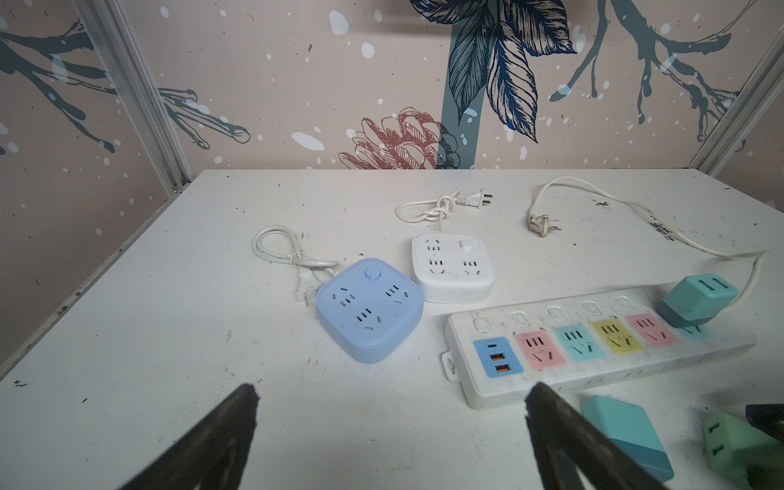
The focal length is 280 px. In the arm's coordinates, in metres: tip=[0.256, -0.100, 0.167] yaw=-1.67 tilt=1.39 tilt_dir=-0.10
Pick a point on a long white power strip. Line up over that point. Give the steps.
Long white power strip: pixel (578, 342)
Spot straight below the gripper: below the picture
Error right in the picture ≈ 0.186 m
Error up in the picture ≈ 0.107 m
Picture right, in the arm's axes = (cos(yaw), sin(yaw)) = (cos(-1.67), sin(-1.67)) = (-0.099, -0.995)
Picture up, in the arm's axes = (-sin(yaw), cos(yaw)) = (0.995, -0.099)
Move = error right × picture right + error up × picture up = 0.186 × (-0.099, -0.995) + 0.107 × (0.995, -0.099) = (0.088, -0.196) m
Goal = tip + move = (0.256, -0.100) + (0.088, -0.196) = (0.344, -0.296) m
Length of the move = √(0.088² + (-0.196)²) = 0.215 m
Lined up to begin with (within 0.02 m)? 0.215 ≥ 0.02, so no
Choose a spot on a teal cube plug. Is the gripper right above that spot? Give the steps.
Teal cube plug: pixel (622, 421)
Spot straight below the gripper: below the picture
Error right in the picture ≈ 0.188 m
Error up in the picture ≈ 0.046 m
Picture right, in the arm's axes = (cos(yaw), sin(yaw)) = (cos(-1.67), sin(-1.67)) = (-0.099, -0.995)
Picture up, in the arm's axes = (-sin(yaw), cos(yaw)) = (0.995, -0.099)
Move = error right × picture right + error up × picture up = 0.188 × (-0.099, -0.995) + 0.046 × (0.995, -0.099) = (0.027, -0.192) m
Goal = tip + move = (0.256, -0.100) + (0.027, -0.192) = (0.283, -0.292) m
Length of the move = √(0.027² + (-0.192)²) = 0.194 m
Lined up (within 0.02 m)? 0.194 ≥ 0.02, so no
